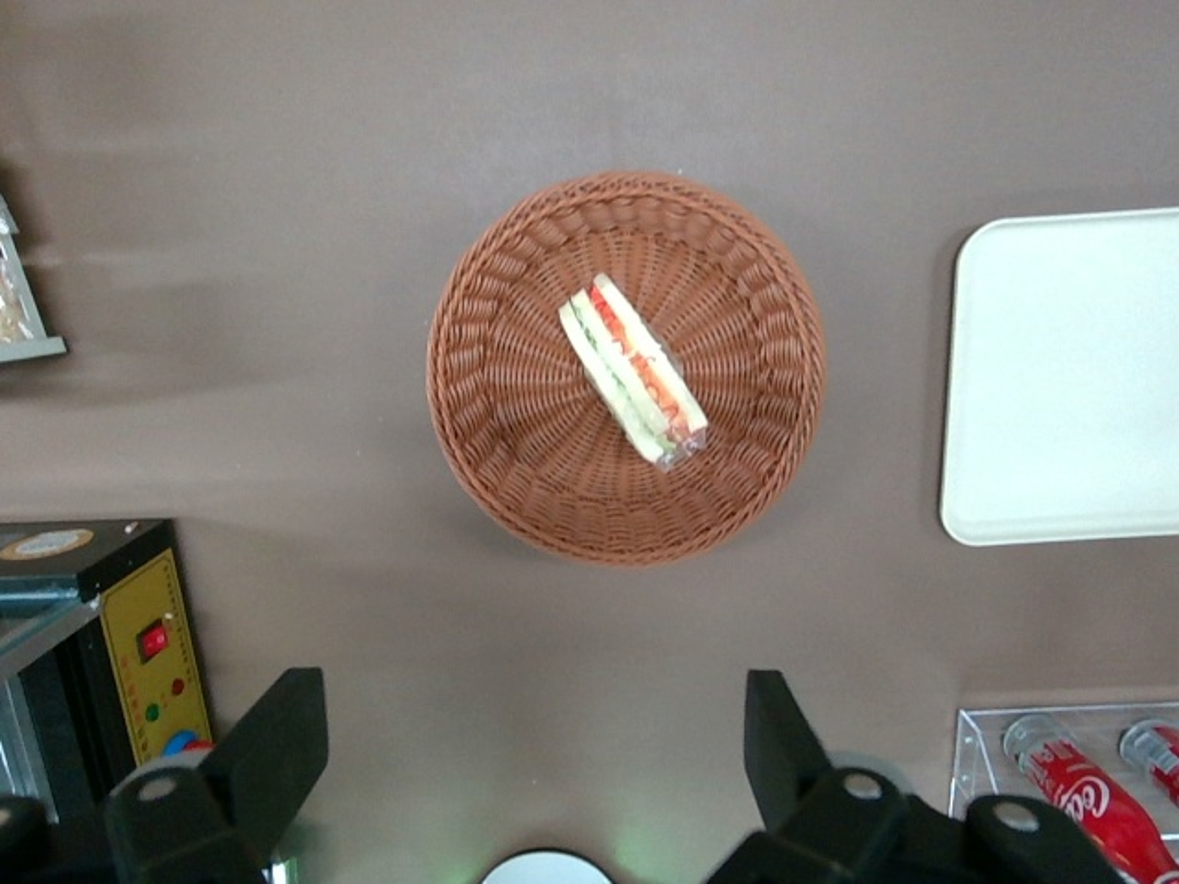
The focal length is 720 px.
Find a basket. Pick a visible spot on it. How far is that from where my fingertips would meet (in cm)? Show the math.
Where the fingertips would meet: at (541, 680), depth ≈ 16.3 cm
Basket: at (507, 442), depth ≈ 58.1 cm
Forward = object depth - fingertip depth = 58.1 - 16.3 = 41.8 cm
Right of the fingertips ≈ -5.8 cm
Down from the fingertips ≈ -5.9 cm
Distance = √(forward² + right² + down²) = √(41.8² + (-5.8)² + (-5.9)²) = 42.6 cm
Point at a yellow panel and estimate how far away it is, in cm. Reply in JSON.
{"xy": [144, 641], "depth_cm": 56.6}
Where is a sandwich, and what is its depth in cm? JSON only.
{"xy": [632, 369], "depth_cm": 48.5}
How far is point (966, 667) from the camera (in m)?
0.65
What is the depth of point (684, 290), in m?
0.55
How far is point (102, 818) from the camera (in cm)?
9.8
